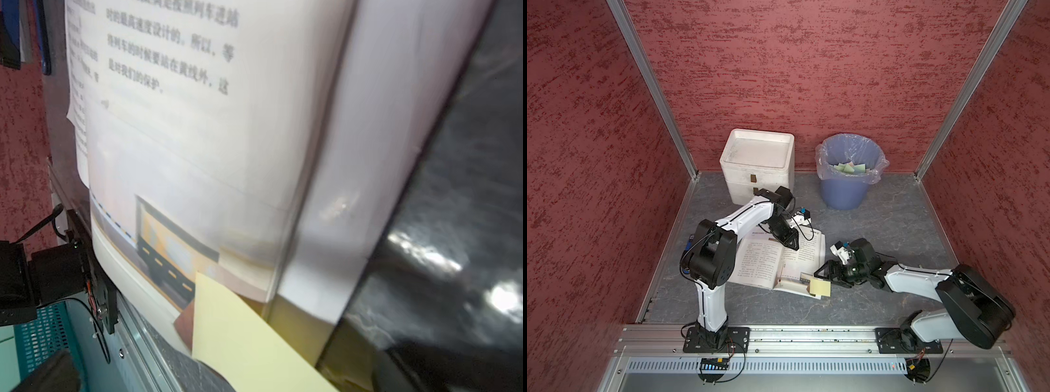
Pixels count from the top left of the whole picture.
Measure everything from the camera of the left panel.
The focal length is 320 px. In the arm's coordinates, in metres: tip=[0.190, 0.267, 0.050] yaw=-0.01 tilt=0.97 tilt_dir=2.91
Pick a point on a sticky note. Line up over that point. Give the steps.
Sticky note: pixel (276, 389)
Going straight down, the gripper lands at: (312, 317)
Error right in the picture ≈ -0.010 m
Error up in the picture ≈ -0.035 m
Picture right, in the arm's axes = (cos(yaw), sin(yaw)) = (cos(-0.01), sin(-0.01)) = (1.000, -0.010)
Picture up, in the arm's axes = (-sin(yaw), cos(yaw)) = (0.010, 1.000)
Move = error right · picture right + error up · picture up = -0.010 · (1.000, -0.010) + (-0.035) · (0.010, 1.000) = (-0.010, -0.035) m
New position = tip + move = (0.190, 0.267) + (-0.010, -0.035) = (0.180, 0.232) m
Length of the move = √((-0.010)² + (-0.035)²) = 0.036 m
Lined up before moving (within 0.02 m)? 0.036 ≥ 0.02, so no
